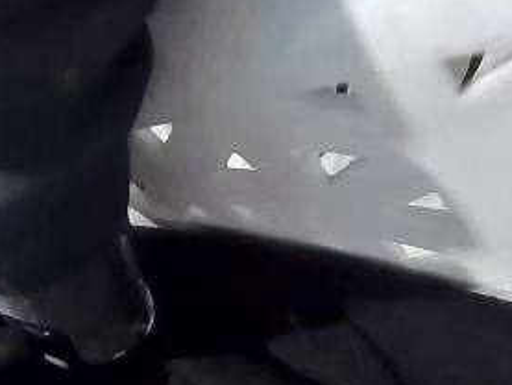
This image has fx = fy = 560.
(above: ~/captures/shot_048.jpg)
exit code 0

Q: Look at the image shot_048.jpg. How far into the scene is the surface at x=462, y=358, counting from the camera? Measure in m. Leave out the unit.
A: 0.085
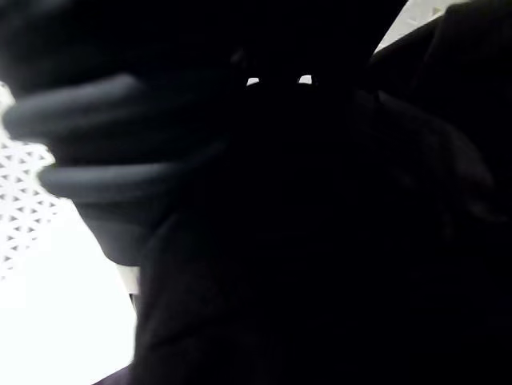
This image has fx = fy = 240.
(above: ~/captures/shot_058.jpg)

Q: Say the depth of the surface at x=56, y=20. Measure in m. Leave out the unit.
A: 0.038
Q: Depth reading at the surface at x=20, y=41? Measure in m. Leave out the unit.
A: 0.040
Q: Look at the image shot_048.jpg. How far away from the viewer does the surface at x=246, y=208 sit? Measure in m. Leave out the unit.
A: 0.089
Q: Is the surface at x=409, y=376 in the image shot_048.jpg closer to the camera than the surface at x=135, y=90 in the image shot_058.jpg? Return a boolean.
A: false
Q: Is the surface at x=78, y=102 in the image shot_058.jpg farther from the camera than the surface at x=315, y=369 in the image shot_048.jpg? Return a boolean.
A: false
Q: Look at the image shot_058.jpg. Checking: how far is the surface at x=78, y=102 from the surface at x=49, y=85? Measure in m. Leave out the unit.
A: 0.007
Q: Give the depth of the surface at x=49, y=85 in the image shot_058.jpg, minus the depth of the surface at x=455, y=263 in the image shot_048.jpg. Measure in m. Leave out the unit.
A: -0.039
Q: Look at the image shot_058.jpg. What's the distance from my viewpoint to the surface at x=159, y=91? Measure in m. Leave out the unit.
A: 0.046
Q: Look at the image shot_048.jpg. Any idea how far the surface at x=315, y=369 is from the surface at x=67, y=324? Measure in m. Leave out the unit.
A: 0.040
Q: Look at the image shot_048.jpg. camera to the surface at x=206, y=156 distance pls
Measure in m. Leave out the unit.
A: 0.081
